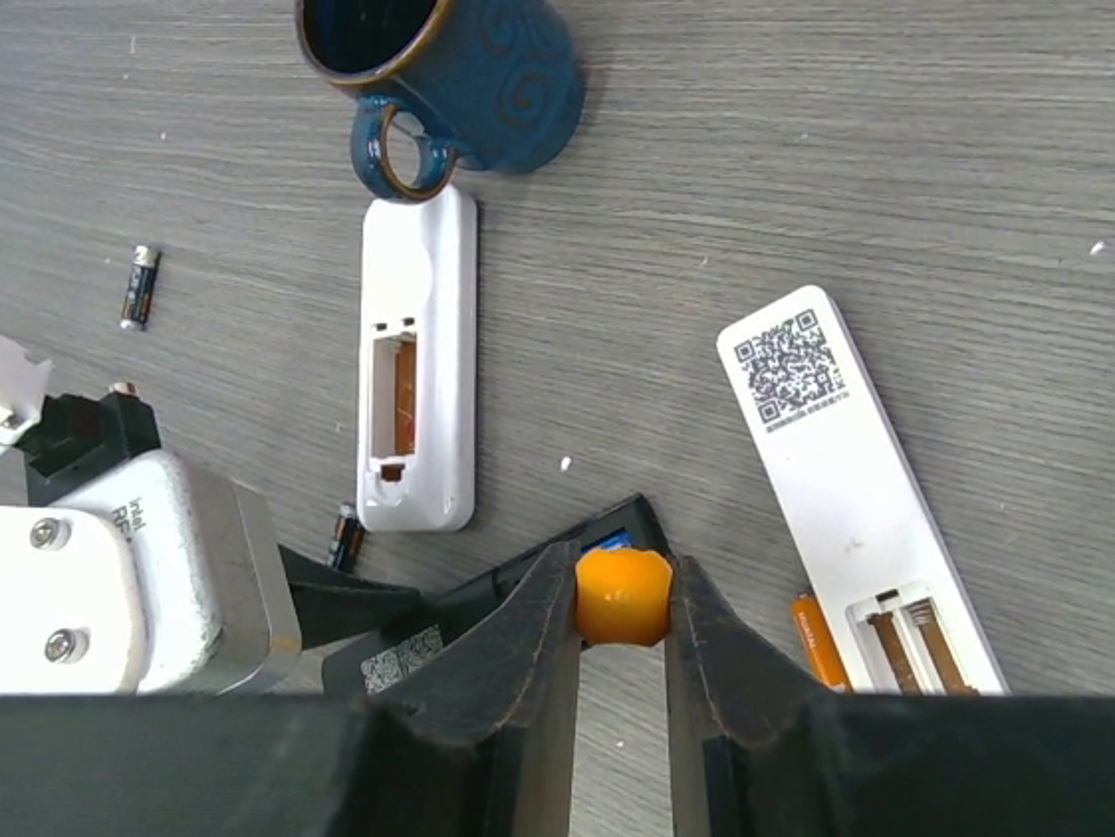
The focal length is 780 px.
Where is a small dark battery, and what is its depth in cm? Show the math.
Position in the image: (133, 320)
Edge pixels: (132, 330), (148, 246)
Apparent size = √((148 − 132)² + (330 − 246)²) = 86 px
True size ≈ 4.3 cm
Depth = focal length × true size / apparent size = 780 × 4.3 / 86 = 39.0 cm
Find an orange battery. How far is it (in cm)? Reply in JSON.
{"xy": [808, 617], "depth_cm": 22.2}
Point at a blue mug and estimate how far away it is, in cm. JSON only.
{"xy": [473, 76], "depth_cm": 23.1}
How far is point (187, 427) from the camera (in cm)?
37.3
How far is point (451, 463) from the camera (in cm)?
27.7
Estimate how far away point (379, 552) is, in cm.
31.1
